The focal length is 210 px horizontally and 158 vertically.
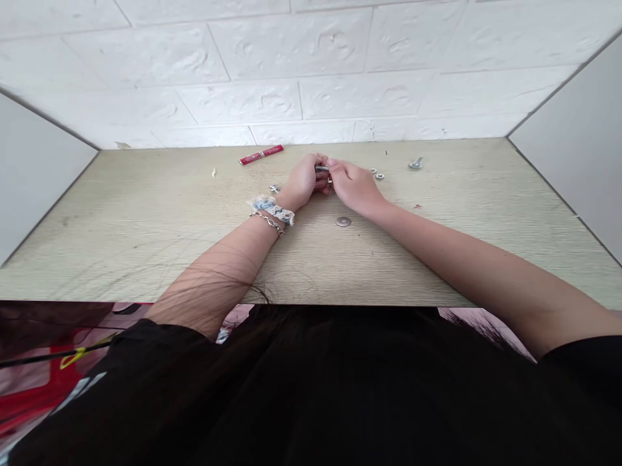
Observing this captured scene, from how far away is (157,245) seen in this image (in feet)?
1.033

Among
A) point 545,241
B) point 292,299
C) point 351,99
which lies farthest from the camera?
point 351,99

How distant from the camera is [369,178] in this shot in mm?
285

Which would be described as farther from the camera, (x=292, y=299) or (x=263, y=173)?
(x=263, y=173)

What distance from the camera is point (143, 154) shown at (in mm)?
442

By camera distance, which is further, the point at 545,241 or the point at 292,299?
the point at 545,241

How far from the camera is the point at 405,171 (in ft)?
1.219

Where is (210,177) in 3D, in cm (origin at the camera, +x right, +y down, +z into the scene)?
(-19.0, -13.9, 39.0)

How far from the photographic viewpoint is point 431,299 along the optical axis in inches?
9.66

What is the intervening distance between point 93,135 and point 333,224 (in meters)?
0.576

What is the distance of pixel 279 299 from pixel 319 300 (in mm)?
50

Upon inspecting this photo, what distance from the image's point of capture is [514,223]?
300mm

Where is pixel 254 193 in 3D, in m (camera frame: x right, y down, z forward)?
(-0.100, -0.091, 0.359)

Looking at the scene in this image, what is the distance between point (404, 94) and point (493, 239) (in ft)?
1.060

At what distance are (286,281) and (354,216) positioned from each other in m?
0.162

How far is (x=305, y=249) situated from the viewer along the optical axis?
292 mm

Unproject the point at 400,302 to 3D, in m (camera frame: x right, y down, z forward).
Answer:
(0.107, 0.109, 0.246)

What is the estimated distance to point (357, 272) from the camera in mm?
268

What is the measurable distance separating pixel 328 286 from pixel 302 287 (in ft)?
0.109

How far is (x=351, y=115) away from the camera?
0.370m

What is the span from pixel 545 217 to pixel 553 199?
0.179ft

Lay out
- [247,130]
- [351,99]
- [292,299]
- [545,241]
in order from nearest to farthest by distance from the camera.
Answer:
[292,299]
[545,241]
[351,99]
[247,130]
